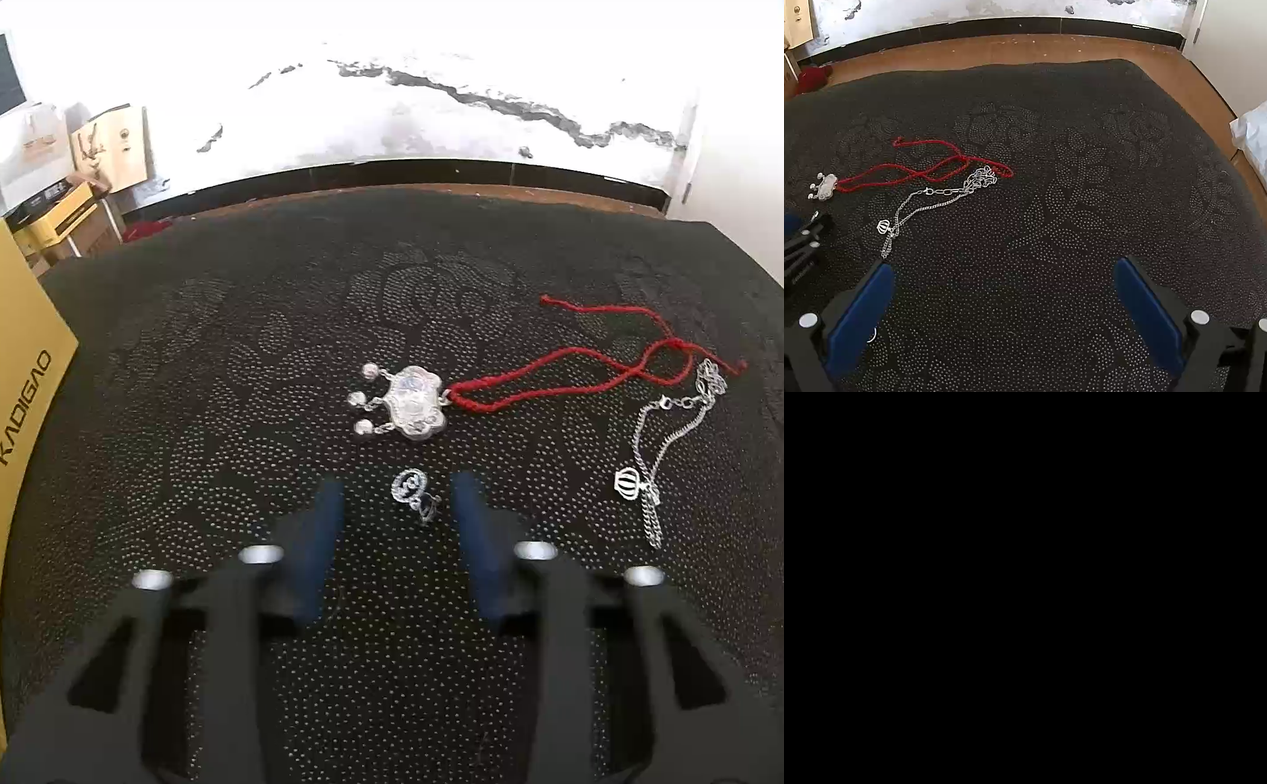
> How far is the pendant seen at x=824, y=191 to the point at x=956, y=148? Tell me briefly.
Looks like 15.3 centimeters.
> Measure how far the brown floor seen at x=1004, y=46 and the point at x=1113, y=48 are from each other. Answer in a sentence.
That's roughly 60.6 centimeters.
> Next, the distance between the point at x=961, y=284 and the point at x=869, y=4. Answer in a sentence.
It comes to 160.9 centimeters.
